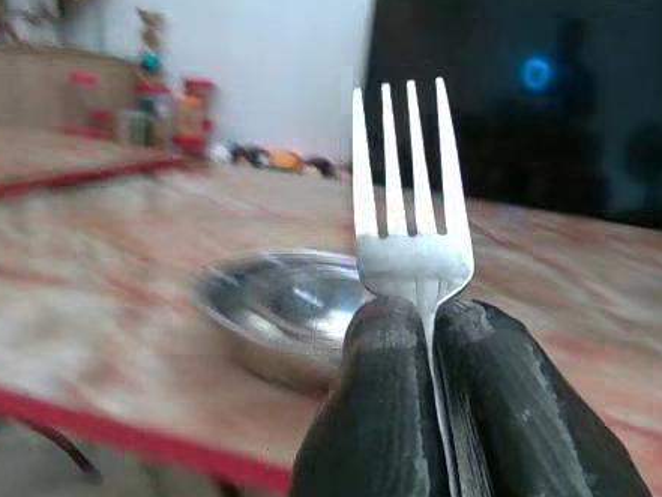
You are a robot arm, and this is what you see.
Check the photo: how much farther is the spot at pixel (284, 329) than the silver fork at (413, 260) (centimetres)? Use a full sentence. How much farther the spot at pixel (284, 329) is than the silver fork at (413, 260) from the camera: 27.7 cm.
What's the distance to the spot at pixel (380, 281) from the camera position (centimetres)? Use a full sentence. The spot at pixel (380, 281) lies at roughly 11.1 cm from the camera.
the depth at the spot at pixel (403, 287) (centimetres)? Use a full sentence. Looking through the camera, the spot at pixel (403, 287) is about 10.9 cm away.
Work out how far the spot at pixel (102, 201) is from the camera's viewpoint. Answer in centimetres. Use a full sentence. Looking through the camera, the spot at pixel (102, 201) is about 77.8 cm away.
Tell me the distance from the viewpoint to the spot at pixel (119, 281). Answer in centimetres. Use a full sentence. From the viewpoint of this photo, the spot at pixel (119, 281) is 50.2 cm away.
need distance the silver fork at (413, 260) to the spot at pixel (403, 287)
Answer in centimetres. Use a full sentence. A straight line from the silver fork at (413, 260) to the spot at pixel (403, 287) would be 0.6 cm long.
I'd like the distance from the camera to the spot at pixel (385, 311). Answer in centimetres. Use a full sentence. The depth of the spot at pixel (385, 311) is 8.7 cm.
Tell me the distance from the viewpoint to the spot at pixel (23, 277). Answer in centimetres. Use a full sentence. The z-distance from the camera to the spot at pixel (23, 277) is 49.2 cm.
